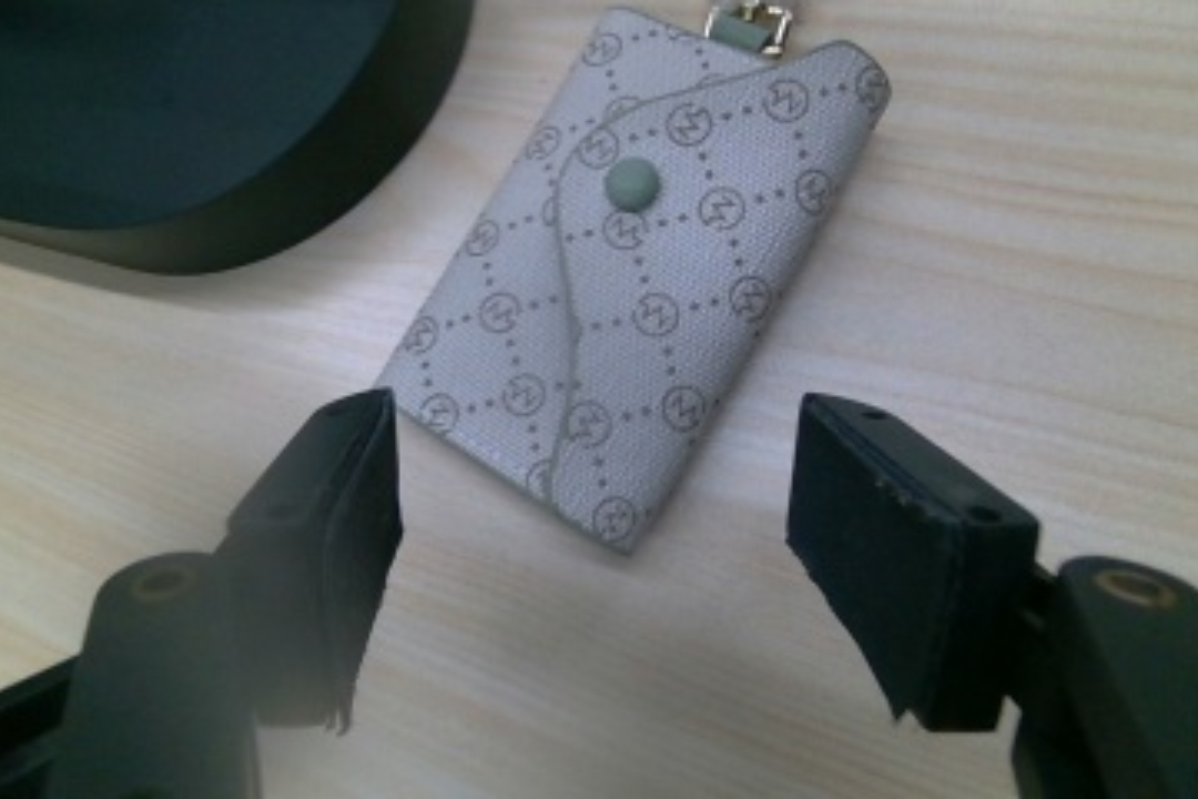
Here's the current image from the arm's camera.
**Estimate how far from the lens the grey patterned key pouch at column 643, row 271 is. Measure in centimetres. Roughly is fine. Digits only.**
14

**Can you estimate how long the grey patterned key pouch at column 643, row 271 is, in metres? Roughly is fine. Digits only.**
0.10

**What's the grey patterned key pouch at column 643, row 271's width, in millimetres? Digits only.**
62

